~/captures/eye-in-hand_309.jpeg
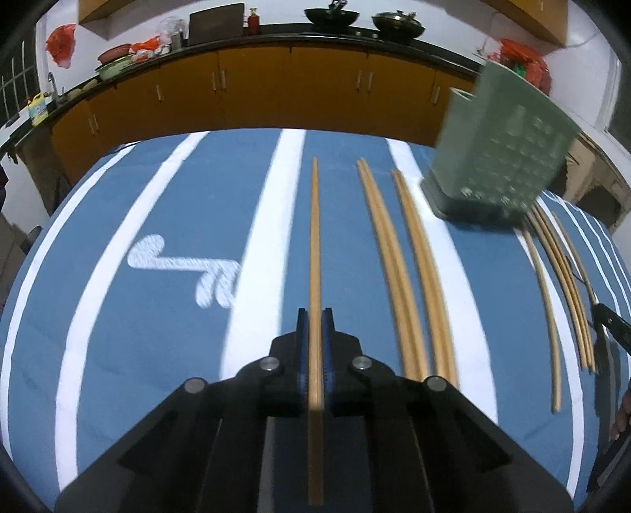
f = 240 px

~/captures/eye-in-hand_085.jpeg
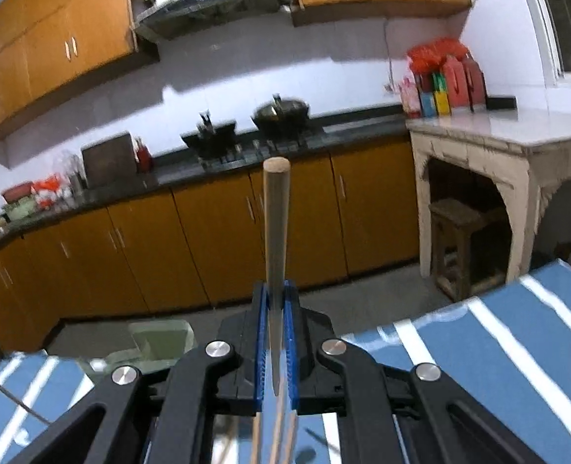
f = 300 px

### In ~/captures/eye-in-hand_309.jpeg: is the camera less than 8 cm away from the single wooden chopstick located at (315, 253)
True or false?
False.

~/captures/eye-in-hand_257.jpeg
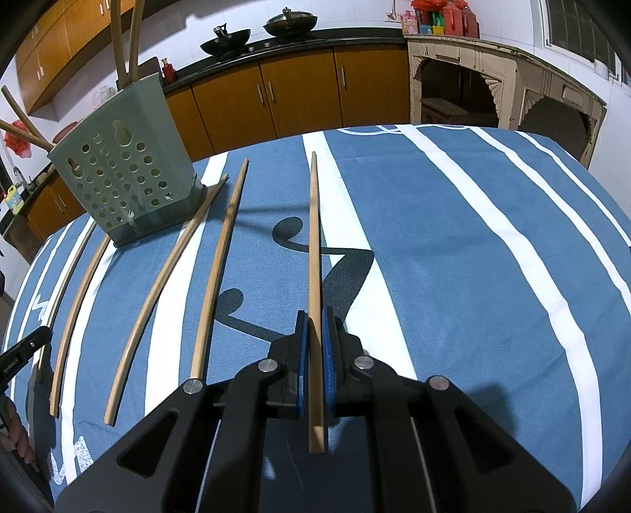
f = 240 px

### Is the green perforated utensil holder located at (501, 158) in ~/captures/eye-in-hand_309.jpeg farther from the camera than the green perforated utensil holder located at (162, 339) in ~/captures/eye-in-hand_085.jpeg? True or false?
False.

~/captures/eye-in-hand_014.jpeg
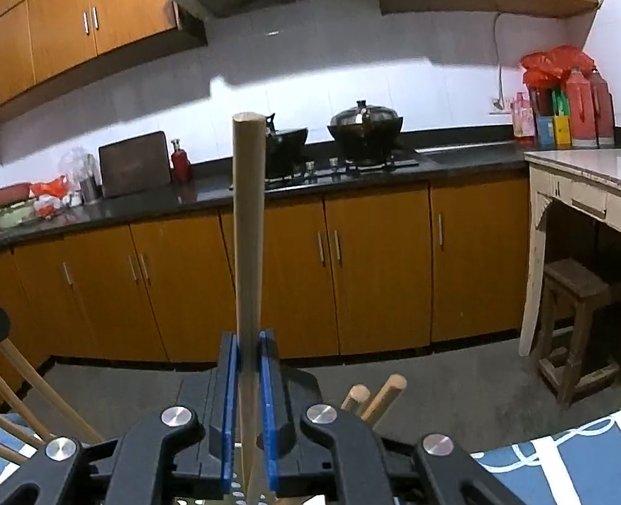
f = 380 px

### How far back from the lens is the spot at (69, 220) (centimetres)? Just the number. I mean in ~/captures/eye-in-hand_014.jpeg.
147.9

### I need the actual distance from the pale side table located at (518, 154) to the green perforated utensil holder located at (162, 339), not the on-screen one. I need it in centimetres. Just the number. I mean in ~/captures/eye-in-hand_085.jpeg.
85.2

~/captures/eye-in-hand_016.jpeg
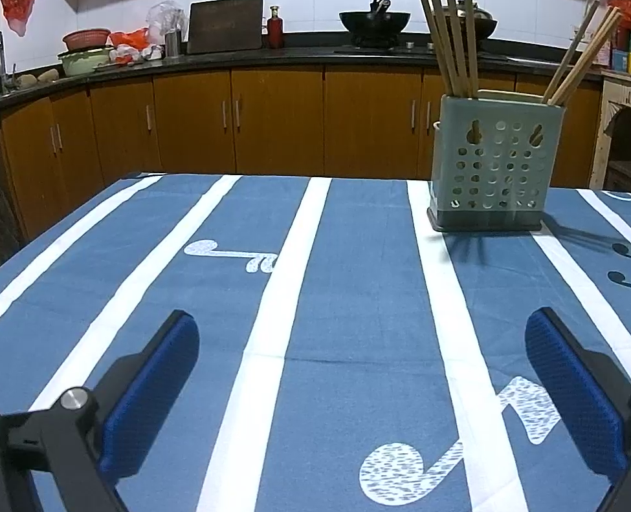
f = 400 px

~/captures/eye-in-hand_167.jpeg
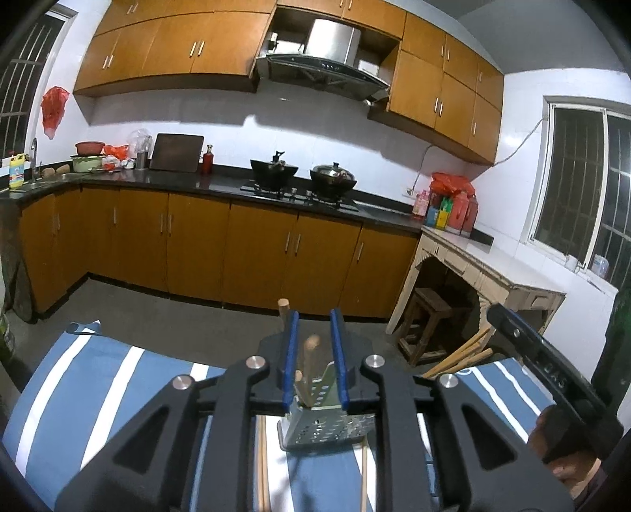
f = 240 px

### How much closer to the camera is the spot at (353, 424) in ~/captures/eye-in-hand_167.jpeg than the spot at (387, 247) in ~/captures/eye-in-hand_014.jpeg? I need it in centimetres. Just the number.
110.1

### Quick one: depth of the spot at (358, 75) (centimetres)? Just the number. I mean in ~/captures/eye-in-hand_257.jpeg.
101.4

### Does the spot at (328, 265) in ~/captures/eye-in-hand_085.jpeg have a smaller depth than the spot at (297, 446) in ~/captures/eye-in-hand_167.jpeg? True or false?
False.

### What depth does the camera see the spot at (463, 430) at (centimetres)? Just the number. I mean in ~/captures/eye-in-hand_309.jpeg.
4.7

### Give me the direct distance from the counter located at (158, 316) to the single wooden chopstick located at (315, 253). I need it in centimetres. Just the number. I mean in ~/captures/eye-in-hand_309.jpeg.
11.0

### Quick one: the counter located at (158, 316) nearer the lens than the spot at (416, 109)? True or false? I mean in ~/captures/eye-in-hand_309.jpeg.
True.

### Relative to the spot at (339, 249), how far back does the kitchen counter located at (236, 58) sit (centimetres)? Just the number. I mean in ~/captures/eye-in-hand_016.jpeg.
108.8

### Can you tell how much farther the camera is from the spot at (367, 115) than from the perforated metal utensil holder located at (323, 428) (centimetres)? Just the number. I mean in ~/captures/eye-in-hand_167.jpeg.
143.2

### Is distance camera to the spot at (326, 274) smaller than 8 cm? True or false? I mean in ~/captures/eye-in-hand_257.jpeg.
False.

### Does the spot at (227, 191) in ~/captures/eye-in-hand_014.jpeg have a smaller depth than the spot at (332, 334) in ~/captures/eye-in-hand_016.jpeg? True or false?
False.

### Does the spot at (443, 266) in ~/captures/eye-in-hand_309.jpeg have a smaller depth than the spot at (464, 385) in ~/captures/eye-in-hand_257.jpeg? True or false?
False.

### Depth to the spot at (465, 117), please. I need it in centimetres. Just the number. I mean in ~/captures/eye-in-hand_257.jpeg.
79.3

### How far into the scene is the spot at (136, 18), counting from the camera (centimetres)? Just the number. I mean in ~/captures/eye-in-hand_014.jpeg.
126.9

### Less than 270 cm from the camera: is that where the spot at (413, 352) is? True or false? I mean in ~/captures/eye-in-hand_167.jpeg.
True.

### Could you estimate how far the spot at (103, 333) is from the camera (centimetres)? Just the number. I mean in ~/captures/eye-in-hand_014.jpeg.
156.6

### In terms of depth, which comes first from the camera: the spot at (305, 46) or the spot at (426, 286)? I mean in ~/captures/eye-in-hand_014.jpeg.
spot at (426, 286)

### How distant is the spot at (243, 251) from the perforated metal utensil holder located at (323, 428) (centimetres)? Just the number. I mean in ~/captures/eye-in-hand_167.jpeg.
122.7

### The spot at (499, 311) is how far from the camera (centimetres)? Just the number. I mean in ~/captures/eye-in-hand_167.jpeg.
15.4

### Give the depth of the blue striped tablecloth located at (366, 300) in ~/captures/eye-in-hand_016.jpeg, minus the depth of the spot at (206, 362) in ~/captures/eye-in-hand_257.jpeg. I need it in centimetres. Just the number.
18.9

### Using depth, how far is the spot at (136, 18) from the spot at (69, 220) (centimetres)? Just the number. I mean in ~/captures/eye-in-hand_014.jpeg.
98.6

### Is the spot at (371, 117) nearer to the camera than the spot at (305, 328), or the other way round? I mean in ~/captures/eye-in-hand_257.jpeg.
spot at (305, 328)

